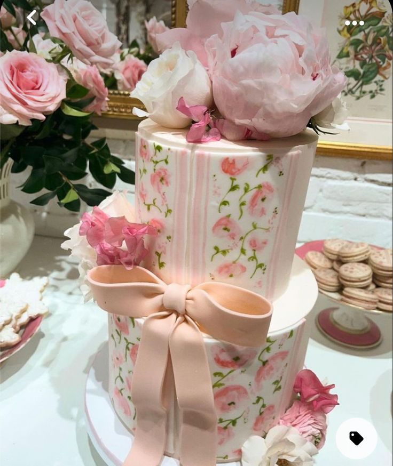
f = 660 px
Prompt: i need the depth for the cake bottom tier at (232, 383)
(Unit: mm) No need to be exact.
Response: 619 millimetres

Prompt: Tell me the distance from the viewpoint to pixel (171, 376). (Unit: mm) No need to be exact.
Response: 624 millimetres

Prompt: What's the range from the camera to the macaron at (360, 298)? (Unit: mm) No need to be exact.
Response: 843 millimetres

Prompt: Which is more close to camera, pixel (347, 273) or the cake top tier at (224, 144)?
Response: The cake top tier at (224, 144)

